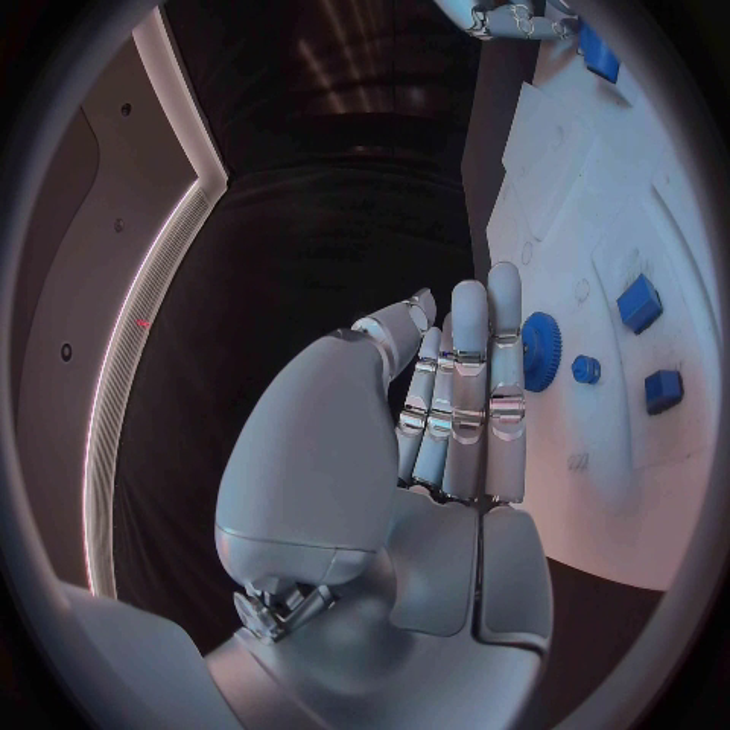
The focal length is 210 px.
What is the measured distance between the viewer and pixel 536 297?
0.160 metres

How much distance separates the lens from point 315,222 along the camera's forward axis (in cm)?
85.6

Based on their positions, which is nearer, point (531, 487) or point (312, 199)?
point (531, 487)

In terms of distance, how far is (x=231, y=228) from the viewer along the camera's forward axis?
0.917 metres

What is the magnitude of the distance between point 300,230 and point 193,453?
92.5cm

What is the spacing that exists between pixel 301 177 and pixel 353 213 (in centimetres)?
44.9

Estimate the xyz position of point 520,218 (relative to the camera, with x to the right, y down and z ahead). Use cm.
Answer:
(18.4, -13.8, 18.2)

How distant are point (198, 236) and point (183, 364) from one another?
71.9 centimetres

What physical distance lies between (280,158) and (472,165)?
1269 millimetres

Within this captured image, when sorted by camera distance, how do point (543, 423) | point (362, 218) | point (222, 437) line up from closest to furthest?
point (543, 423) → point (222, 437) → point (362, 218)

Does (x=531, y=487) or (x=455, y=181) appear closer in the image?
(x=531, y=487)

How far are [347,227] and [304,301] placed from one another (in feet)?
1.107

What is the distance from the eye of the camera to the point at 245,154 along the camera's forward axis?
3.194ft

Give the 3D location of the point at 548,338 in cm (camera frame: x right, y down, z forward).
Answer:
(14.6, -1.5, 12.7)

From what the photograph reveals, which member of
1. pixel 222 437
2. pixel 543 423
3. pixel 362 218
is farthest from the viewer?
pixel 362 218

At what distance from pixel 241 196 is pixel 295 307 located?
2.875ft

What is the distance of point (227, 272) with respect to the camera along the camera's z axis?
32.95 inches

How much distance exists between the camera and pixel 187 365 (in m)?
0.734

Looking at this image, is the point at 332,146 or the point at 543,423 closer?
the point at 543,423

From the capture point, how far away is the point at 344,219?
84.7cm

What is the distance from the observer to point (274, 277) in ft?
2.628

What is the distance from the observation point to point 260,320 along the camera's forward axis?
29.86 inches

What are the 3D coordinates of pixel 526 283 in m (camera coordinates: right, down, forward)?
(0.172, -0.068, 0.176)
